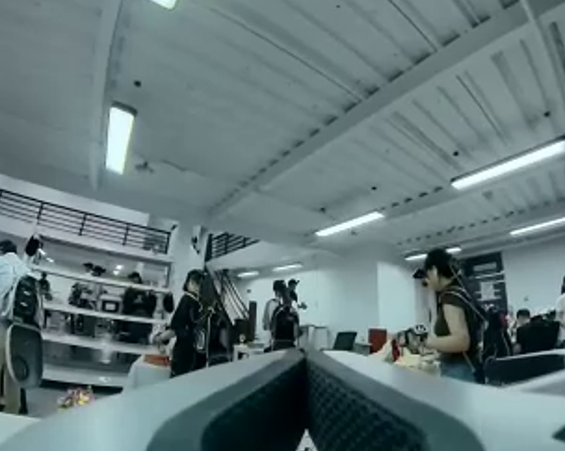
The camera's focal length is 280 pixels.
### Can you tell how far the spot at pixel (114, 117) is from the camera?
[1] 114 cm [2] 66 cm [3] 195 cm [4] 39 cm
[3]

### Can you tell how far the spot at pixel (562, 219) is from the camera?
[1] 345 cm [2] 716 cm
[1]

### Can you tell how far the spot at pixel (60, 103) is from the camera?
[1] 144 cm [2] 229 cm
[2]

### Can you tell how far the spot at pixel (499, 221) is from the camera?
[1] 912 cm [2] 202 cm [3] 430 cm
[3]

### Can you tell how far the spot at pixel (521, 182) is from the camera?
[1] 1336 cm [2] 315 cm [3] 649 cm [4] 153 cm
[2]

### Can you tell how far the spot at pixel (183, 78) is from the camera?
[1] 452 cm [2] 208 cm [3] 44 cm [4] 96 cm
[2]

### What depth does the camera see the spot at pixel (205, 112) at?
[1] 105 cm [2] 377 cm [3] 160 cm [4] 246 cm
[4]

